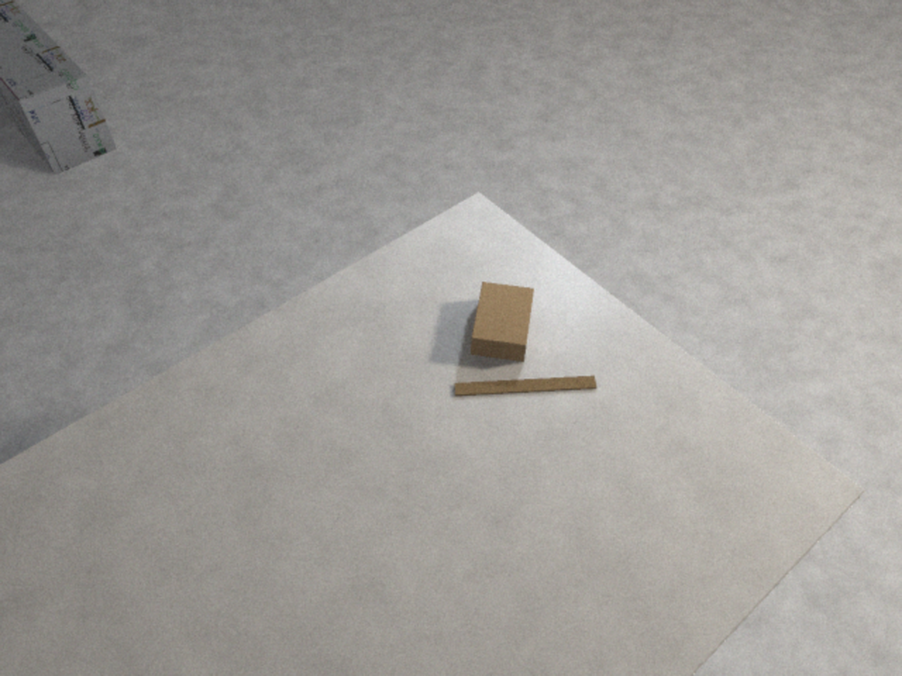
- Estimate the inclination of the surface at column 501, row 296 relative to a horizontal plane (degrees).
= 0
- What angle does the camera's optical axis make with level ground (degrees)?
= 52
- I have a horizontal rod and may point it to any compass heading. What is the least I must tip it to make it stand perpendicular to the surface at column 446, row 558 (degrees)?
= 90
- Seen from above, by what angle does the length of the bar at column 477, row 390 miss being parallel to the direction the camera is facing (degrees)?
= 85
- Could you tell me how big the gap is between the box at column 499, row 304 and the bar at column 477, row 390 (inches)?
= 1.2
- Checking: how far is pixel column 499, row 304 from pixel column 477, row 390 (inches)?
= 5.2
